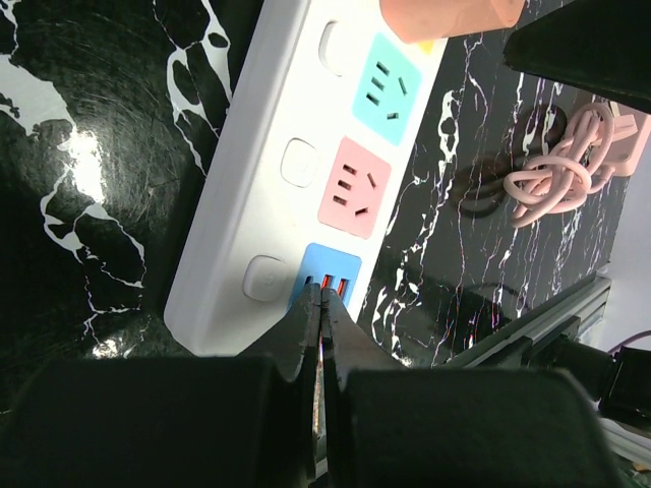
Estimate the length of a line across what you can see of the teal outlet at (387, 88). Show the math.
Physical size ≈ 3.3 cm
Endpoints: (374, 130), (400, 52)
Size in the image = sqrt((400 - 374)^2 + (130 - 52)^2) = 82 px
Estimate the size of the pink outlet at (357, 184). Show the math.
Physical size ≈ 3.3 cm
Endpoints: (342, 230), (368, 151)
Size in the image = sqrt((368 - 342)^2 + (230 - 151)^2) = 83 px
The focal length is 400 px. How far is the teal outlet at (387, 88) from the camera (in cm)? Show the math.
Distance from the camera = focal length * physical size / size in the image = 400 * 3.3 / 82 = 16.1 cm
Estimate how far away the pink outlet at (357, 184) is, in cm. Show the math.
Distance from the camera = focal length * physical size / size in the image = 400 * 3.3 / 83 = 15.9 cm
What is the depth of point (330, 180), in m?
0.148
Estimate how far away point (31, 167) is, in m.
0.110
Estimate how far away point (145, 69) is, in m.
0.125
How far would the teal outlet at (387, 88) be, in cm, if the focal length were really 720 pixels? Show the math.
Distance from the camera = focal length * physical size / size in the image = 720 * 3.3 / 82 = 29.0 cm
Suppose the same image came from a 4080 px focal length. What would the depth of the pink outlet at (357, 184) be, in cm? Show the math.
Distance from the camera = focal length * physical size / size in the image = 4080 * 3.3 / 83 = 162.2 cm
